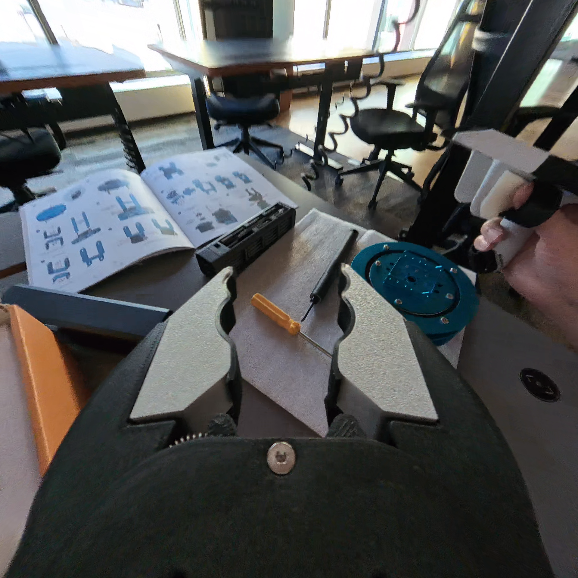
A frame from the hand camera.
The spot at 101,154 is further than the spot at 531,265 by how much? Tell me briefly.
74.2 inches farther.

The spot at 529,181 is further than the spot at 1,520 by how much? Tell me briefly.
2.7 inches farther.

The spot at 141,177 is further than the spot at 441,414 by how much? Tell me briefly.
17.7 inches farther.

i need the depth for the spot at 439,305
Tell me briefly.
8.7 inches.

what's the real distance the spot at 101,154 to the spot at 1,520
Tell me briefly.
About 110.9 inches, straight-line.

